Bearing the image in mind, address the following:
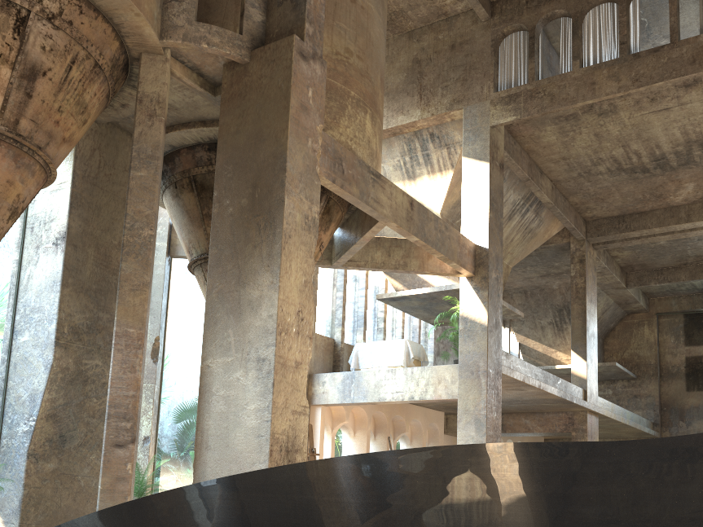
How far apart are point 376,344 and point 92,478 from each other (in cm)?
784

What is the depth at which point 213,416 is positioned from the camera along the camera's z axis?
770 cm

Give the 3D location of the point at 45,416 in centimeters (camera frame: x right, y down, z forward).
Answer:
(-396, 197, 919)

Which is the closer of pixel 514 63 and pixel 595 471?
pixel 595 471

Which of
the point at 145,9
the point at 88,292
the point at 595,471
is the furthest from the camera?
the point at 88,292

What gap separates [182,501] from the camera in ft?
3.46

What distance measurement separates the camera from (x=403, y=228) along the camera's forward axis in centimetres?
1195

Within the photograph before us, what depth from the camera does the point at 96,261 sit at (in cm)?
1005

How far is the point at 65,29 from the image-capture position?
788 centimetres

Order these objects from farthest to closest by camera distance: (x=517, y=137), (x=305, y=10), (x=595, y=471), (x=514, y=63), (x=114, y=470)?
(x=517, y=137) > (x=514, y=63) > (x=305, y=10) > (x=114, y=470) > (x=595, y=471)

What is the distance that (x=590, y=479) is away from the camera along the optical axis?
2.84 feet

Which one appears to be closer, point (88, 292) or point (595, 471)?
point (595, 471)

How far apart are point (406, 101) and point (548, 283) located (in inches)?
435

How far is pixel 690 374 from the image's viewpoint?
26709 mm

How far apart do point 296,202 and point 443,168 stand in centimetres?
888

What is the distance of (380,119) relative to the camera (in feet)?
40.2

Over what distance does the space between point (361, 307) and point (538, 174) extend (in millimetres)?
5440

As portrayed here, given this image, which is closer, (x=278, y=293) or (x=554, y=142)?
(x=278, y=293)

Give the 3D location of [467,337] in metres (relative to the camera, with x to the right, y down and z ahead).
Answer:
(2.27, 1.43, 13.85)

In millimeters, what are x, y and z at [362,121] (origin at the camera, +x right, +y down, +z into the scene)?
(169, -2136, 11449)

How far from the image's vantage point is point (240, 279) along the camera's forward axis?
26.3ft

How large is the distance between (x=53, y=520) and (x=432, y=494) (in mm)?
9669

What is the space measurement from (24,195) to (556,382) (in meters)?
13.3
